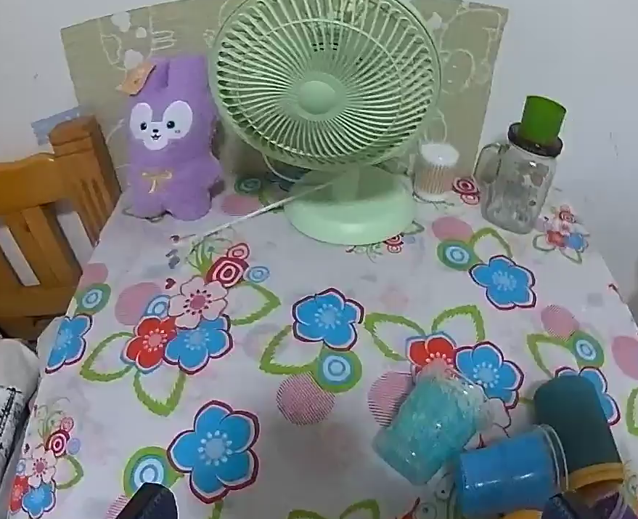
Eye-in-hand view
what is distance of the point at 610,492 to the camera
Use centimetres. 27.6 centimetres
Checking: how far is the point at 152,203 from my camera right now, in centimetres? 59.1 centimetres
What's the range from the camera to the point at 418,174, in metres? 0.626 metres
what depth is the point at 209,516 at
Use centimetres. 31.9 centimetres
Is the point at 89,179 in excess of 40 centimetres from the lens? Yes
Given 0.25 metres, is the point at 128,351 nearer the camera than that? No
